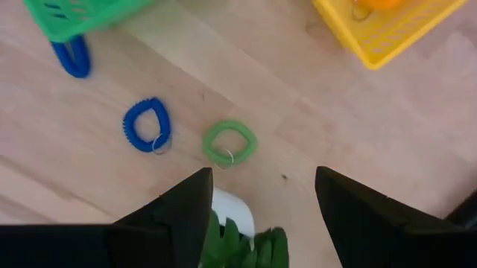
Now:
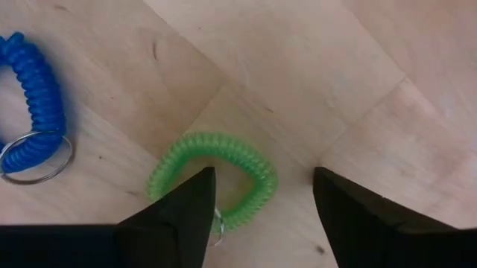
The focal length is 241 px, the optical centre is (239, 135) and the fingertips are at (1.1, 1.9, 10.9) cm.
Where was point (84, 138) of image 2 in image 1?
[176, 135]
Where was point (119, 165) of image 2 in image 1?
[190, 145]
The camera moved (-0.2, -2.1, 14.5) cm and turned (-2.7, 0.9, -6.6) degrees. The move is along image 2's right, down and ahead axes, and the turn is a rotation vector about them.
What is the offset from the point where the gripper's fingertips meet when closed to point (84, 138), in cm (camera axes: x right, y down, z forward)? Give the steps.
Match in image 1: (176, 135)
Lens distortion: small
With the camera's turn undone = (176, 135) rotated by (2.7, -0.9, 6.6) degrees = (173, 116)
Parallax in x = 173 − 84 = 89 px
Pixels from centre = 173 − 239 = -66 px
Depth = (focal length × move right − pixels from centre × move ahead) ÷ parallax = (241 × (-0.2) − (-66) × 14.5) ÷ 89 = (-48.2 − (-957)) ÷ 89 = 908.8 ÷ 89 = 10.2 cm
Right of the camera = (x − centre x) × depth ÷ focal length = (84 − 239) × 10.2 ÷ 241 = -6.6 cm
Down from the camera = (y − centre y) × depth ÷ focal length = (138 − 135) × 10.2 ÷ 241 = 0.1 cm
Offset = (right, down, depth) − fingertips = (-6.6, 0.1, 10.2) − (1.1, 1.9, 10.9) = (-7.7, -1.8, -0.7) cm
Would the fingertips close on that exact spot? no
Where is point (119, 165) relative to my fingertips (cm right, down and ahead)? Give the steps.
Match in image 1: (190, 145)
Lens distortion: small
With the camera's turn undone = (190, 145) rotated by (2.7, -0.9, 6.6) degrees = (186, 128)
Parallax in x = 186 − 119 = 67 px
Pixels from centre = 186 − 239 = -53 px
Depth = (focal length × move right − pixels from centre × move ahead) ÷ parallax = (241 × (-0.2) − (-53) × 14.5) ÷ 67 = (-48.2 − (-768.5)) ÷ 67 = 720.3 ÷ 67 = 10.8 cm
Right of the camera = (x − centre x) × depth ÷ focal length = (119 − 239) × 10.8 ÷ 241 = -5.4 cm
Down from the camera = (y − centre y) × depth ÷ focal length = (165 − 135) × 10.8 ÷ 241 = 1.3 cm
Offset = (right, down, depth) − fingertips = (-5.4, 1.3, 10.8) − (1.1, 1.9, 10.9) = (-6.5, -0.6, -0.1) cm
Would the fingertips close on that exact spot? no
